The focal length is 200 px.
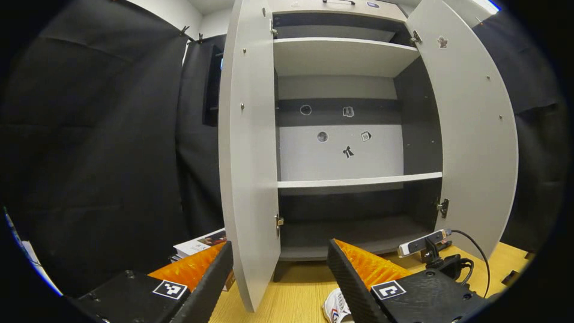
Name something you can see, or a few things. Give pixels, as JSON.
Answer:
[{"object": "white shoe", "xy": [341, 319]}]

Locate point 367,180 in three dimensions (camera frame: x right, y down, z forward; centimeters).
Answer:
(17.8, 4.8, 39.9)

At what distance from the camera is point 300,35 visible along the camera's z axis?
0.587 m

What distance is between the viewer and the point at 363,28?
1.648 feet

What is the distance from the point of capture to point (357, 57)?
51.1cm

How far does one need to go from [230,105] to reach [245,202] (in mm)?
132

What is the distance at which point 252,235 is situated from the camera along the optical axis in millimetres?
242

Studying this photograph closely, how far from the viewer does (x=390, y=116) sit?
25.66 inches

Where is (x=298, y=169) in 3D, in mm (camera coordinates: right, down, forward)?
(40, 31, 682)

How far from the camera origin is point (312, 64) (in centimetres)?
58.6

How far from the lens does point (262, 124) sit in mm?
322

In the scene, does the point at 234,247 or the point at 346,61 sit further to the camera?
the point at 346,61

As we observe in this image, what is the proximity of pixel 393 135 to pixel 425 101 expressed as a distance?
231 mm

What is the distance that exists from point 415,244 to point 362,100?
0.583m

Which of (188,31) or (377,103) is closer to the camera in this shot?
(377,103)

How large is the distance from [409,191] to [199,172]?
923 millimetres

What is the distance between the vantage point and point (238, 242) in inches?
7.58

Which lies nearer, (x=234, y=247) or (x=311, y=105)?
(x=234, y=247)
